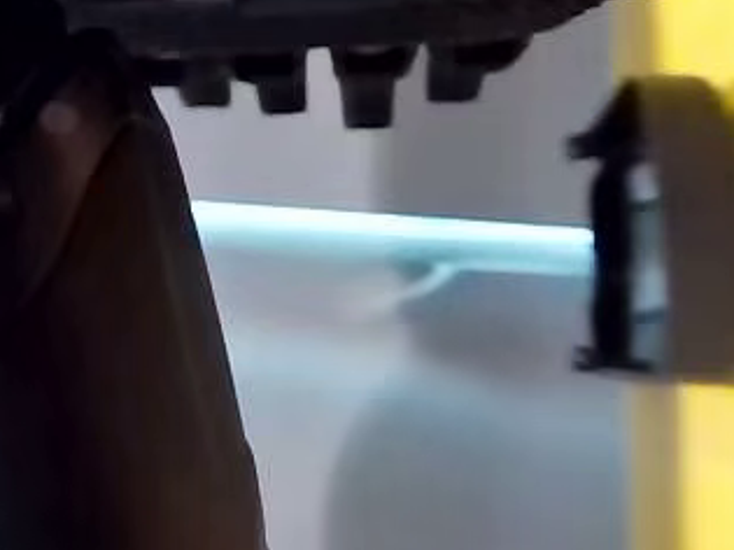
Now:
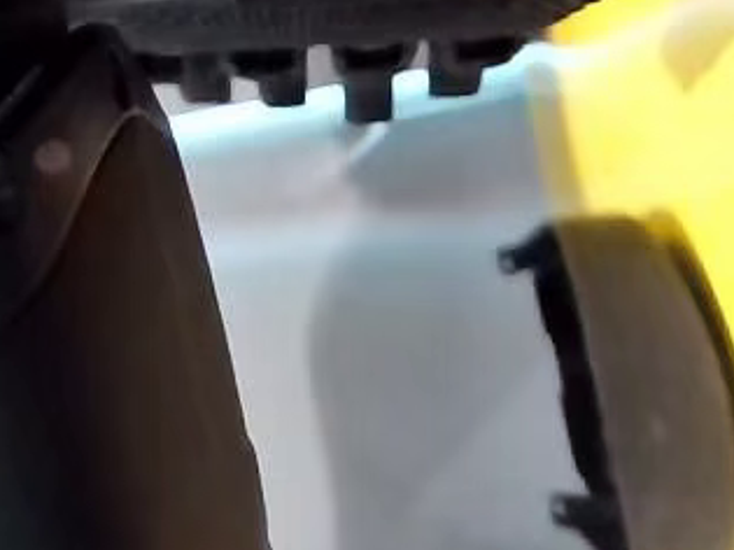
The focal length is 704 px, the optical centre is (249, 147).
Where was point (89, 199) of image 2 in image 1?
on the gripper
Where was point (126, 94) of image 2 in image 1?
on the gripper
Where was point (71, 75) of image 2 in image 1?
on the gripper
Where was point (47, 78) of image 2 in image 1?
on the gripper
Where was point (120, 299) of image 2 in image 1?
on the gripper
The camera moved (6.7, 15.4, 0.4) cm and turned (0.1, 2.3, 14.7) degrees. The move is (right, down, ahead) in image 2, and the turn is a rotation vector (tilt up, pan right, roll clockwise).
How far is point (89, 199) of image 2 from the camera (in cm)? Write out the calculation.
Same point in image 1: it moves with the camera, so can't triangulate
Depth by eye ~ 6.4 cm
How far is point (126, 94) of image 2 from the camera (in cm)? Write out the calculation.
Same point in image 1: it moves with the camera, so can't triangulate
Depth by eye ~ 7.4 cm
